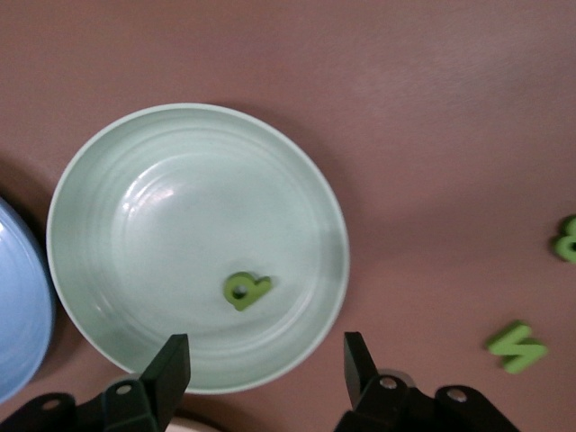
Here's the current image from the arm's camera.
Could you work out the distance between point column 538, row 322 and point column 329, row 148 (centimeters)? Just the number.
=> 20
How far from the camera would you say point column 297, row 356 is (centimeters)? Just the number.
=> 24
Quick sanity check: point column 301, row 72 more than 10 centimeters out from the camera?
=> Yep
How far away does point column 538, row 322 sit from the point where this was shot (centimeters)? Just the number.
=> 26
